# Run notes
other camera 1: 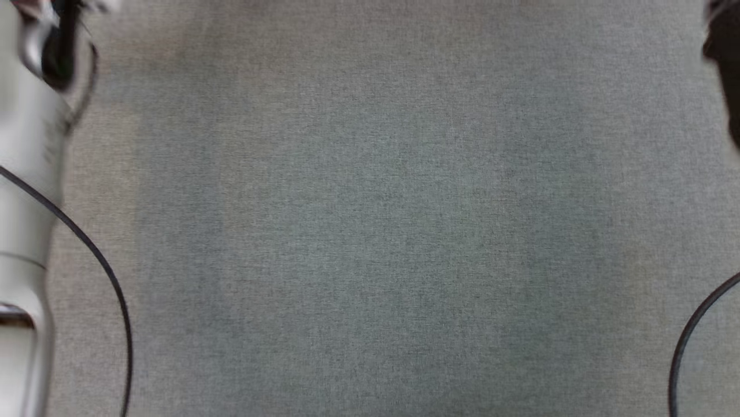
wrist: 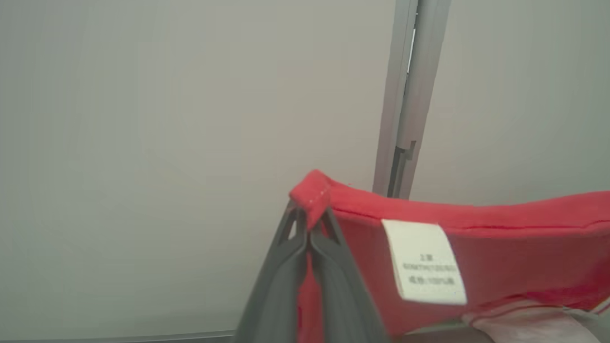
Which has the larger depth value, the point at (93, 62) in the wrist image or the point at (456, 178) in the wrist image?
the point at (456, 178) in the wrist image
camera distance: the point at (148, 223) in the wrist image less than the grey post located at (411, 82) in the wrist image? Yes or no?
no
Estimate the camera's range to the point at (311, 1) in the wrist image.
0.311 m
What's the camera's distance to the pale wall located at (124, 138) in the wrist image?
0.368 m
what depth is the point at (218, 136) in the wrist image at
0.378 m
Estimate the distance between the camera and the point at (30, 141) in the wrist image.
0.359 m
